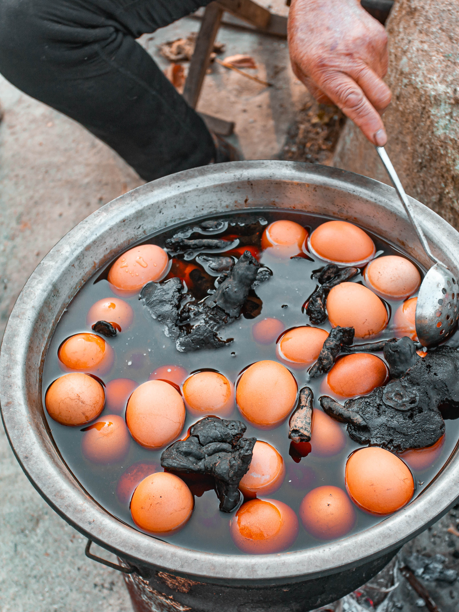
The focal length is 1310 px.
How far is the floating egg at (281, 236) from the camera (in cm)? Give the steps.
Opposite edges: (264, 230), (303, 243)
Actual span ≈ 3.3 cm
Span in the image = √((303 − 264)² + (243 − 230)²) = 41 px
Distance = focal length × actual span ÷ span in the image = 1310 × 3.3 ÷ 41 = 105.4 cm
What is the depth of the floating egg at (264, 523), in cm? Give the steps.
Opposite edges: (229, 526), (298, 526)
Actual span ≈ 4.8 cm
Span in the image = 298 − 229 = 69 px
Distance = focal length × actual span ÷ span in the image = 1310 × 4.8 ÷ 69 = 91.1 cm
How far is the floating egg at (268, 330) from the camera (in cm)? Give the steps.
Opposite edges: (252, 329), (284, 329)
Actual span ≈ 2.5 cm
Span in the image = 284 − 252 = 32 px
Distance = focal length × actual span ÷ span in the image = 1310 × 2.5 ÷ 32 = 102.3 cm
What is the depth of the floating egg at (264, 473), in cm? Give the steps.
Opposite edges: (268, 443), (247, 497)
Actual span ≈ 4.1 cm
Span in the image = √((268 − 247)² + (497 − 443)²) = 58 px
Distance = focal length × actual span ÷ span in the image = 1310 × 4.1 ÷ 58 = 92.6 cm
